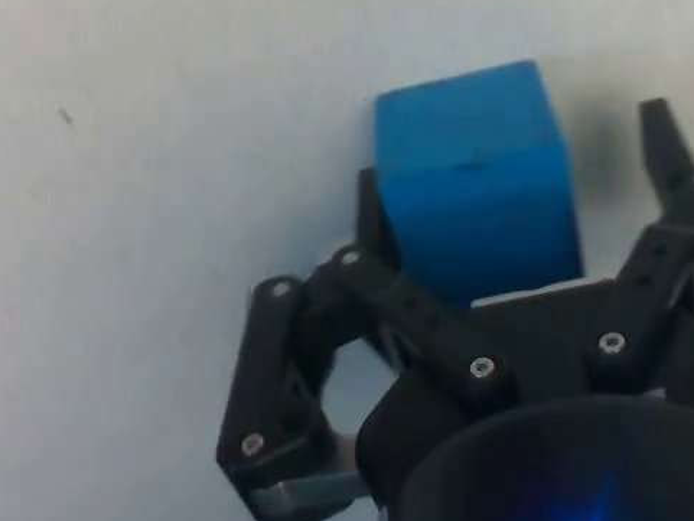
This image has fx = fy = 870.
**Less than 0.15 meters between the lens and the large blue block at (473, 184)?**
No.

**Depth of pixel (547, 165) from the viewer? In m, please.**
0.203 meters.

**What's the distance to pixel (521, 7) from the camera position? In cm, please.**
24.4 centimeters.

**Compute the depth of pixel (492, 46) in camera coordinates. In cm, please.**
25.1 centimeters.

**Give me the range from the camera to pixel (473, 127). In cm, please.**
22.0 centimeters.

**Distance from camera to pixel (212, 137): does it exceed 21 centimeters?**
Yes.

